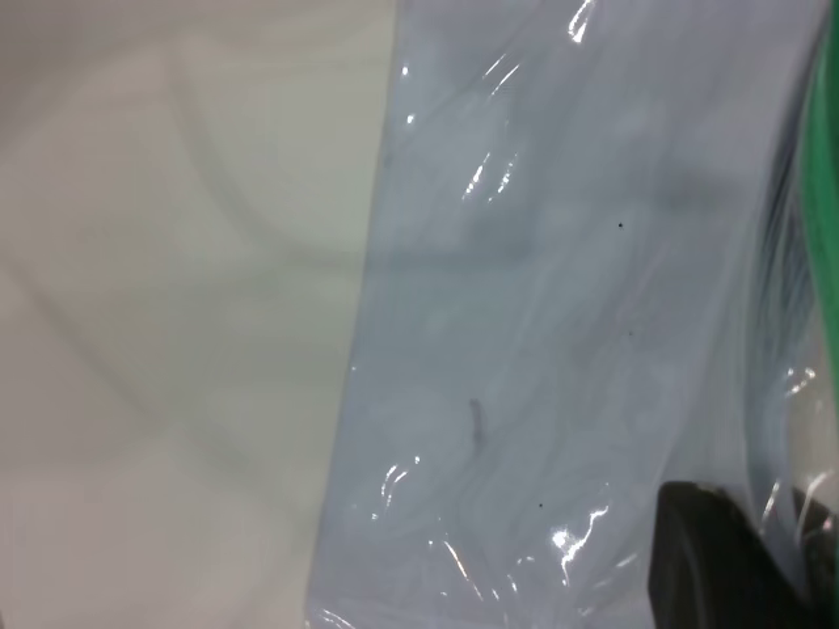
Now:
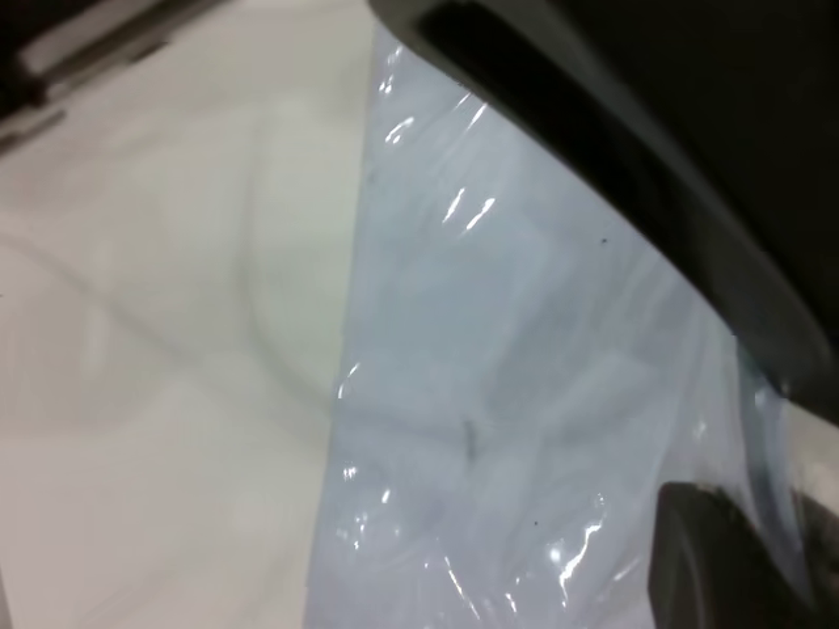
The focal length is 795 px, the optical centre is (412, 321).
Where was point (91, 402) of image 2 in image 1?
[95, 441]
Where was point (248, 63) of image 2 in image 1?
[254, 91]
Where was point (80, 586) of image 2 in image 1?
out of view
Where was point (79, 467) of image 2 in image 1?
[83, 508]
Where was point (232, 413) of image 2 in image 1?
[242, 453]
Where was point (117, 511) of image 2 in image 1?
[123, 554]
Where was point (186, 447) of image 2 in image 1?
[194, 488]
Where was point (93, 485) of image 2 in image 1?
[98, 527]
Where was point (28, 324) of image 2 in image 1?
[29, 359]
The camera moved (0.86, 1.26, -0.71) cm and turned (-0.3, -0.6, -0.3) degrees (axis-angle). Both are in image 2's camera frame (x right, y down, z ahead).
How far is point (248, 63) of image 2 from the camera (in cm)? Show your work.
Same point in image 1: (254, 91)
Lens distortion: small
Without the rotation = (254, 91) rotated by (0.3, 0.6, 0.3) degrees = (264, 86)
Parallax in y = 86 − 63 = 23 px
Pixels from centre = 86 − 321 = -235 px
Depth = (focal length × move down − pixels from centre × move ahead) / parallax = (795 × 1.26 − (-235) × (-0.71)) / 23 = (1001.7 − 166.85) / 23 = 834.85 / 23 = 36.3 cm
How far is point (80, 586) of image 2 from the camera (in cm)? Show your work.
Same point in image 1: out of view, so can't triangulate
Depth by eye ≈ 32.0 cm
